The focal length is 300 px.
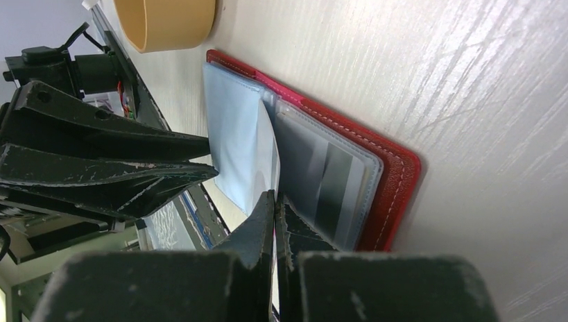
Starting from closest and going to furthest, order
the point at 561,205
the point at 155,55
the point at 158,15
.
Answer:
the point at 561,205 < the point at 158,15 < the point at 155,55

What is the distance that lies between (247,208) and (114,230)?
0.362 feet

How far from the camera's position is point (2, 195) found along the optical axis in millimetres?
167

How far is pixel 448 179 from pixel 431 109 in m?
0.021

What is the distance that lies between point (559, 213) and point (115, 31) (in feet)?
1.966

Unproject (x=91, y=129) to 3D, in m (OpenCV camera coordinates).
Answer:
(-0.129, -0.021, 0.197)

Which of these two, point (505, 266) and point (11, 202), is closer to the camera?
point (505, 266)

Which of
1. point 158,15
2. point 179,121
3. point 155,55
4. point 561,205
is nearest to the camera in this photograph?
point 561,205

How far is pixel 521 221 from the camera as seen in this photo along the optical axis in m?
0.077

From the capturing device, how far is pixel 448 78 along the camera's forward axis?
0.083 metres

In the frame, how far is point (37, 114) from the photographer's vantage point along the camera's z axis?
0.595 ft

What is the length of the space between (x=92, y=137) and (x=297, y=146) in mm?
151

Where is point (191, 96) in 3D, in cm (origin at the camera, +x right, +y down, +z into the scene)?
(-8.1, -5.6, 26.1)

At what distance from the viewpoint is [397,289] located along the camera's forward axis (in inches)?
1.24

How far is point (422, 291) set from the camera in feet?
0.103

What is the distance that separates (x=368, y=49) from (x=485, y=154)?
4.9 centimetres

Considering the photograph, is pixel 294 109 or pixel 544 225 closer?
pixel 544 225

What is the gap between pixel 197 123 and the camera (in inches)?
10.42

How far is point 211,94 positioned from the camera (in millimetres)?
193

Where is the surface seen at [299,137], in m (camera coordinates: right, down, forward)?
(0.007, -0.011, 0.137)

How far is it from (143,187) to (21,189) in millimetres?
67

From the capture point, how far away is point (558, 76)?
0.065m
